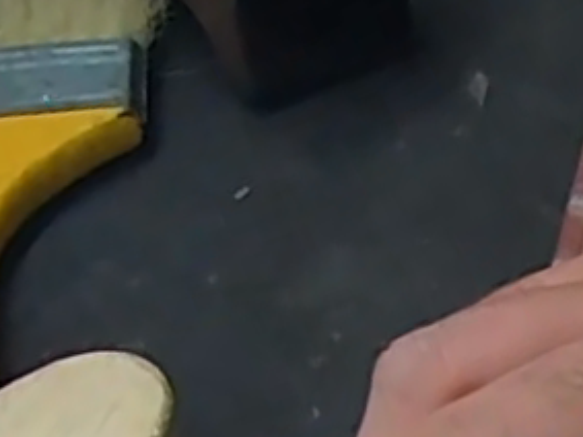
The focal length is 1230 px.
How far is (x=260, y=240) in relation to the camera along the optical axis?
1.099 ft

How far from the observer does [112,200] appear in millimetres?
349

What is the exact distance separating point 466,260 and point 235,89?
0.317 ft

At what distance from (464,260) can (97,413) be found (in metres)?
0.115

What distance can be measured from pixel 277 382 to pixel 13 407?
0.071 m

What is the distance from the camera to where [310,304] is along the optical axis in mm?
317

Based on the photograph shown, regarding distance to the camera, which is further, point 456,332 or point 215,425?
point 215,425

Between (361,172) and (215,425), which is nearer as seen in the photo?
(215,425)

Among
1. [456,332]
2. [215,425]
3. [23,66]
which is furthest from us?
[23,66]

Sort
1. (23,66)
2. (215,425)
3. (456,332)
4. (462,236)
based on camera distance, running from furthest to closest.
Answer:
(23,66)
(462,236)
(215,425)
(456,332)

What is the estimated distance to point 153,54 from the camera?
38.2 centimetres

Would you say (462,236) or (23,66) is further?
(23,66)

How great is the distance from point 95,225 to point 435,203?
0.095 meters

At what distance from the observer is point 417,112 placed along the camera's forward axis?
37.2 centimetres

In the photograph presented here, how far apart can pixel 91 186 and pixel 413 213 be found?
0.092 metres

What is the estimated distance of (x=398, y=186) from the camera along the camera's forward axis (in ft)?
1.147

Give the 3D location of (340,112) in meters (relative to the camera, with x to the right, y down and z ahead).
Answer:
(0.015, -0.033, 0.375)

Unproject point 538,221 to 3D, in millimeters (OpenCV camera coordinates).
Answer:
(67, 1, 331)

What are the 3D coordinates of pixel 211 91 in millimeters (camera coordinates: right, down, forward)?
(-25, -39, 376)

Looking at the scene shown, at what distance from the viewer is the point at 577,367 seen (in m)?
0.177

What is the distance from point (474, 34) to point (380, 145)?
0.062 m

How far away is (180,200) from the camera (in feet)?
1.138

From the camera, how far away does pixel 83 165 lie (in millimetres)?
349
